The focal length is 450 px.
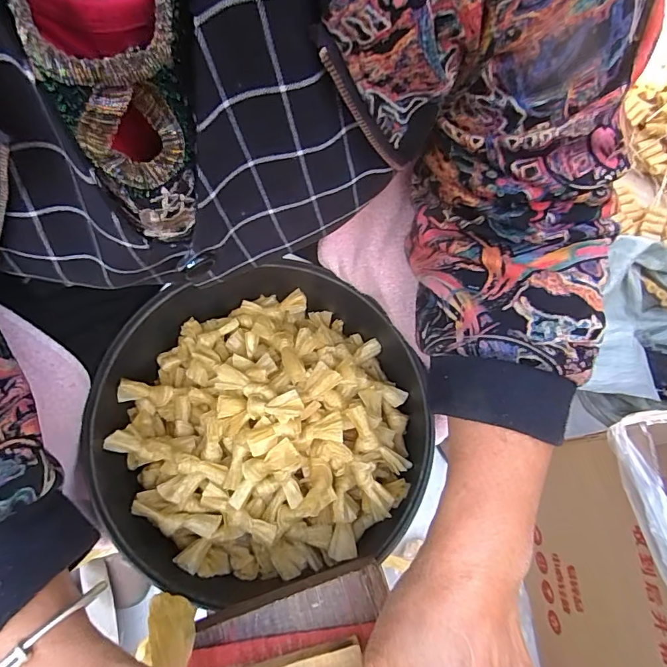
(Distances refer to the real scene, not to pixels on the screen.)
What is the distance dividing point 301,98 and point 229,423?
0.305m

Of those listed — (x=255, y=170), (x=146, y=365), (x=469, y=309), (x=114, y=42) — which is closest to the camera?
(x=114, y=42)

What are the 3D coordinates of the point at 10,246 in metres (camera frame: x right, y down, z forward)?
(-0.154, -0.041, 0.214)

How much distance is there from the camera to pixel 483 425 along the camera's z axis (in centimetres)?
24.1

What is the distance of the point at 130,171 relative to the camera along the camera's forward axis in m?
0.173

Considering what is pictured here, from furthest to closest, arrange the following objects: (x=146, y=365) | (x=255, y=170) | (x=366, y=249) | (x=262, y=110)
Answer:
(x=146, y=365)
(x=366, y=249)
(x=255, y=170)
(x=262, y=110)

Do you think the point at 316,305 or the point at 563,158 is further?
the point at 316,305

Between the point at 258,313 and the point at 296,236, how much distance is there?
228mm

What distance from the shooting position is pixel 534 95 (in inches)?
7.78

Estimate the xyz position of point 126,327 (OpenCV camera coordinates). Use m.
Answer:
(-0.187, -0.005, 0.406)

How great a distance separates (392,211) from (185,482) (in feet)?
0.983

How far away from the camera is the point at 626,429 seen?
0.467 meters

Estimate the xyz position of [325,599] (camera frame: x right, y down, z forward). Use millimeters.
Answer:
(-5, 177, 297)

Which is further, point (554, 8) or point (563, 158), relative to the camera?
point (563, 158)

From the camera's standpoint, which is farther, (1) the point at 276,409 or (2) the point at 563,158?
(1) the point at 276,409

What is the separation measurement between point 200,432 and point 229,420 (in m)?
0.044

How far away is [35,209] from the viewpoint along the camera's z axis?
0.651 feet

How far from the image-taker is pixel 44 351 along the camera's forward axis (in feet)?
1.090

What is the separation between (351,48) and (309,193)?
81 millimetres

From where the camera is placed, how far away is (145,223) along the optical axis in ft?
0.670

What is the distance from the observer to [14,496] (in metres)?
0.212

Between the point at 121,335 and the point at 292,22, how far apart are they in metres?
0.327

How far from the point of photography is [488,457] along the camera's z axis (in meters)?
0.232
